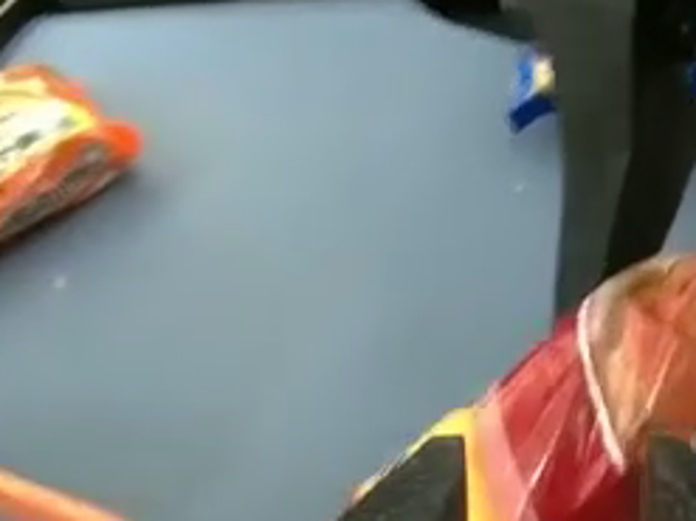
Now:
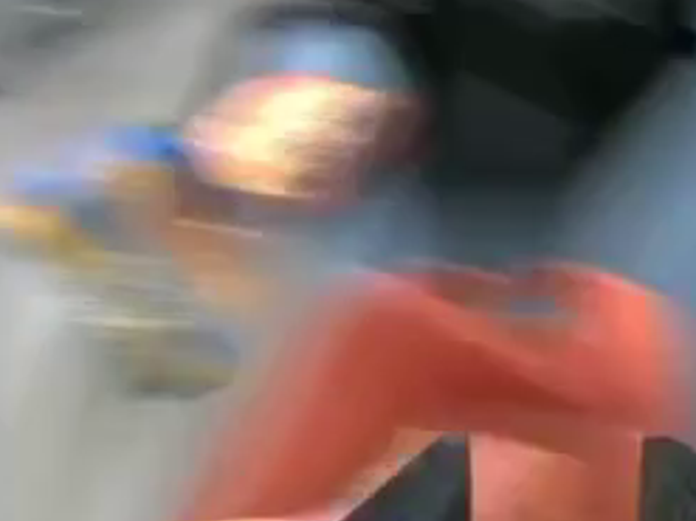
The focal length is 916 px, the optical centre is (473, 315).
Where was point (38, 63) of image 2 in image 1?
out of view
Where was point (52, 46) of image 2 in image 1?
out of view
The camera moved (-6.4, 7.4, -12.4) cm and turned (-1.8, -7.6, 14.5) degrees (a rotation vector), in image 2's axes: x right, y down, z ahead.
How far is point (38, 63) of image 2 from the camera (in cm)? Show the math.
In image 1: out of view, so can't triangulate
Estimated depth ≈ 350.3 cm
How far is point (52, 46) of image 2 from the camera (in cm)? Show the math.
In image 1: out of view, so can't triangulate
Estimated depth ≈ 354.9 cm
